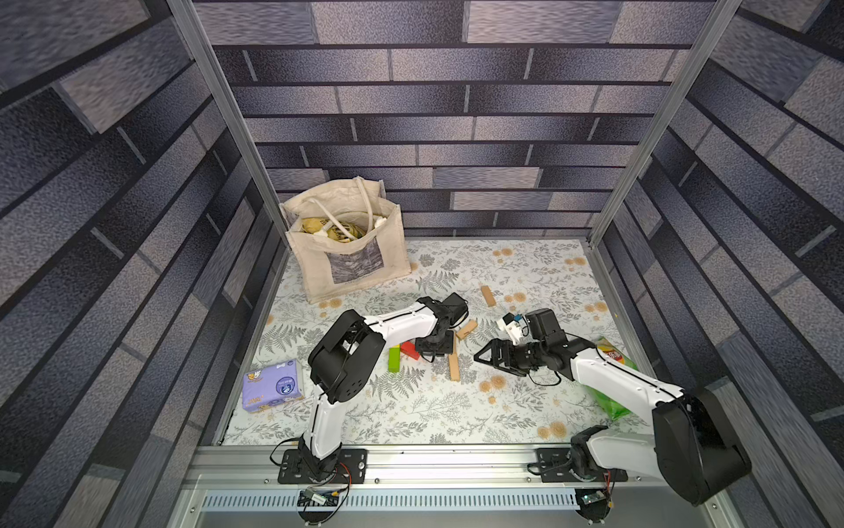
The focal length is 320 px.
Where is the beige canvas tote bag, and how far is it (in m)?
(344, 235), 0.915 m
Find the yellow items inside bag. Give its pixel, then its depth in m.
(311, 225), 0.923 m
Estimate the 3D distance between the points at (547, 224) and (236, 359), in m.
1.153
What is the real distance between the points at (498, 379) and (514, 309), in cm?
24.5
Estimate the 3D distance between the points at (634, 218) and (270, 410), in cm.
123.1
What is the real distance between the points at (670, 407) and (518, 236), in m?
0.891
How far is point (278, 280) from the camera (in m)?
1.176
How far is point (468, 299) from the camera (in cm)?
106.3
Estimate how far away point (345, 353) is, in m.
0.547
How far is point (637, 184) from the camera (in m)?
1.032
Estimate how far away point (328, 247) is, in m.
0.854
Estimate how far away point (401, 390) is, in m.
0.873
